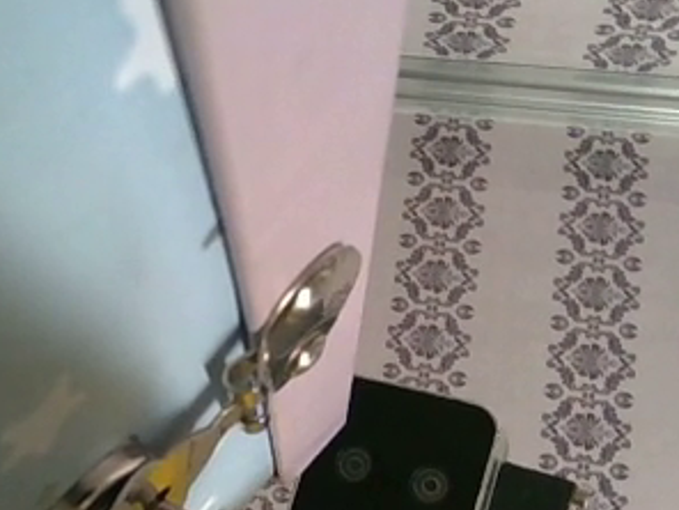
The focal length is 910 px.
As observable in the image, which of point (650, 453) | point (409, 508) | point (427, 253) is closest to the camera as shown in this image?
point (409, 508)

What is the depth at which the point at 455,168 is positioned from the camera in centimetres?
85.2

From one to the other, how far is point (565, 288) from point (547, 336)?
0.046 m

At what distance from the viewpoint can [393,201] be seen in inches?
33.08

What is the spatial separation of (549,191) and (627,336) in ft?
0.473

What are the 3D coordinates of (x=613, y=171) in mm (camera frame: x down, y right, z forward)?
(-70, 237, 851)

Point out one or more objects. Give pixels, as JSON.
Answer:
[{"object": "silver hasp", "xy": [301, 313]}]

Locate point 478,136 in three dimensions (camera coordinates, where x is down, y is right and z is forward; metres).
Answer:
(-0.104, 0.122, 0.863)

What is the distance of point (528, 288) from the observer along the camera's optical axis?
2.660 ft

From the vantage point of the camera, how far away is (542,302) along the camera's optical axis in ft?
2.645

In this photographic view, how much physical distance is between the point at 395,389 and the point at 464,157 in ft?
2.161

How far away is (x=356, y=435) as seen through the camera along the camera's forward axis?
212 millimetres

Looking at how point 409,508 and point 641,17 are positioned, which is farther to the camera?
point 641,17

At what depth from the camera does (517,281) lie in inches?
32.02

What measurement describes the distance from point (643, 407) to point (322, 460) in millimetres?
620

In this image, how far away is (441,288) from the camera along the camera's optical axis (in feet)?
2.659

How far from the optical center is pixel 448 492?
204 millimetres
